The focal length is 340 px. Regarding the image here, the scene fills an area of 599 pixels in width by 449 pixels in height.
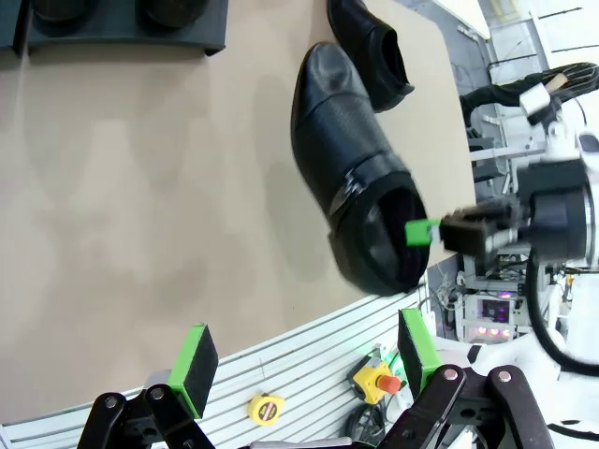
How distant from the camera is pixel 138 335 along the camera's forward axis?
326 mm

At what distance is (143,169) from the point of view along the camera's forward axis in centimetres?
33.6

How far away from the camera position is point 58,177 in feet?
0.916

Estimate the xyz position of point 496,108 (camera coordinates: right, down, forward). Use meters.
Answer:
(2.173, -1.339, 3.181)

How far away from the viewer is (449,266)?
2.359m

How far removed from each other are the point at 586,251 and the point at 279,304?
1.169 ft

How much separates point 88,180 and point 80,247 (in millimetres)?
69

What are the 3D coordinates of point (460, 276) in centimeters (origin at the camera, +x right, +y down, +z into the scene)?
(122.6, 35.8, 241.0)

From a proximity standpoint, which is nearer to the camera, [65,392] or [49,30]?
[49,30]

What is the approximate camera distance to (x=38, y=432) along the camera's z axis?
1.083 feet

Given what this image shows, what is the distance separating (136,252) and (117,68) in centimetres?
20.6

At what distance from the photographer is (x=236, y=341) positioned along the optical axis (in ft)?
1.300

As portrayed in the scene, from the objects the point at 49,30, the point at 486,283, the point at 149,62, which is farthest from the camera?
the point at 486,283

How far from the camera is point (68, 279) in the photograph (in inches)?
11.19

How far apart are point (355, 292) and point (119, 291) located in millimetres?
343

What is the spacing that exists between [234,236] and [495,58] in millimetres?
4254

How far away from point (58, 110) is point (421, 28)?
0.783 metres

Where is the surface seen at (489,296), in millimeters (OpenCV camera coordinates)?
(1458, 519, 2325)

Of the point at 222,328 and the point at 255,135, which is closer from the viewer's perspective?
the point at 222,328

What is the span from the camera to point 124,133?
0.323 metres

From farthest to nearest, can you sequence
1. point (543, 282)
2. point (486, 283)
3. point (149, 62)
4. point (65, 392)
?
point (486, 283)
point (543, 282)
point (149, 62)
point (65, 392)

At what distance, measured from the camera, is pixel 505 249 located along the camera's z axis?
0.247 metres

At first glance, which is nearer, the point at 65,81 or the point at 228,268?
the point at 65,81
